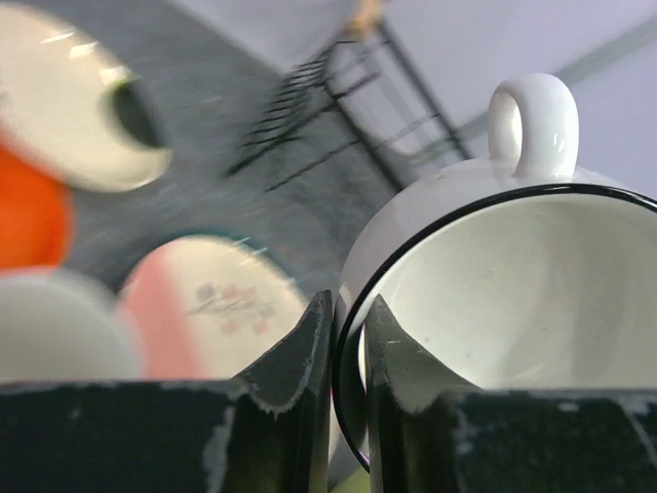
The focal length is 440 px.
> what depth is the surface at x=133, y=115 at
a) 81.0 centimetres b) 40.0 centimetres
b)
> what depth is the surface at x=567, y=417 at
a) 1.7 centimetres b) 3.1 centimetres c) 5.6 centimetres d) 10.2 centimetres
b)
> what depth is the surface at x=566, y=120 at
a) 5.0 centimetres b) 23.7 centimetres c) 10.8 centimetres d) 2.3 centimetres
c)
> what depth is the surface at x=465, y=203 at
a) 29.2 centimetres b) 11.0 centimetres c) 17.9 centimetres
b)
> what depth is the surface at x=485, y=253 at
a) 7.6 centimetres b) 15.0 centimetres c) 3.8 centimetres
b)
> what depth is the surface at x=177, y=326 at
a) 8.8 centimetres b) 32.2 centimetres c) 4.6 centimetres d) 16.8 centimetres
b)
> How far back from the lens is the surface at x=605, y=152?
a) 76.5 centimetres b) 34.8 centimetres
a)
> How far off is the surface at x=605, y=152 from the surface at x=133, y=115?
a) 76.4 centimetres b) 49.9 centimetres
a)
